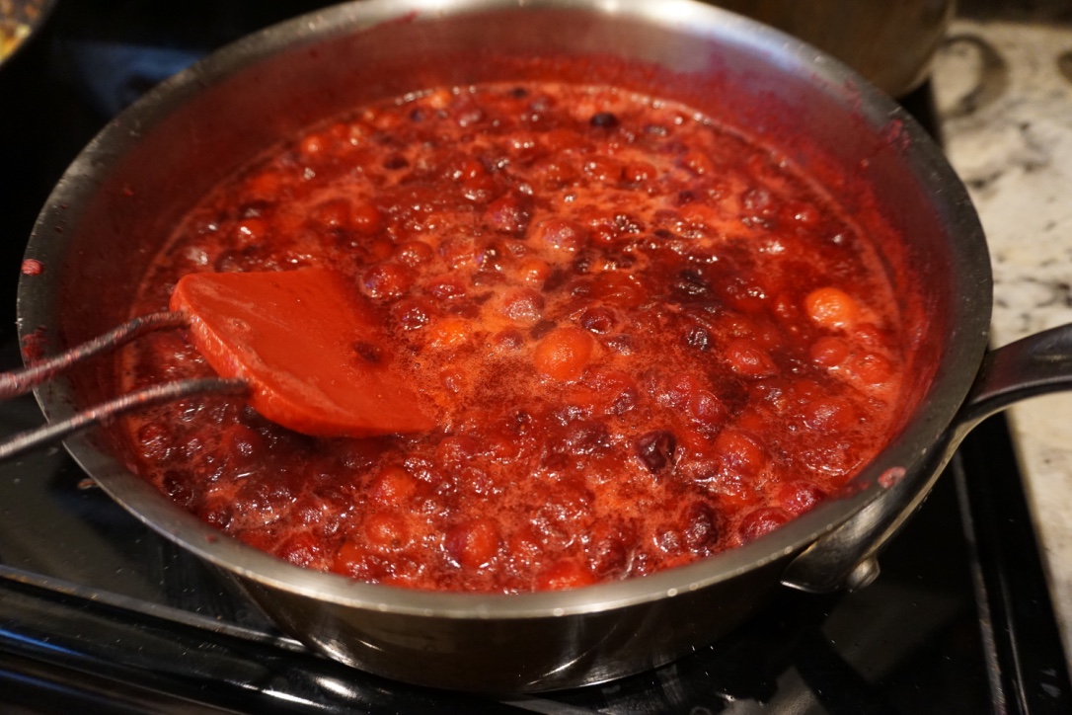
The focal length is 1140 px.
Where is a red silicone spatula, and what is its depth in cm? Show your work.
Position in the image: (301, 352)
Endpoints: (179, 280), (432, 427)
Span in pixels = sqrt((432 - 179)**2 + (427 - 280)**2) = 293 px
Real span ~ 8.0 cm
Distance from the camera = focal length * real span / span in pixels = 1140 * 8.0 / 293 = 31.1 cm
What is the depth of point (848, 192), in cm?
39.0
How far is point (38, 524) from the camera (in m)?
0.342
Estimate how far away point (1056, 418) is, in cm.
37.7
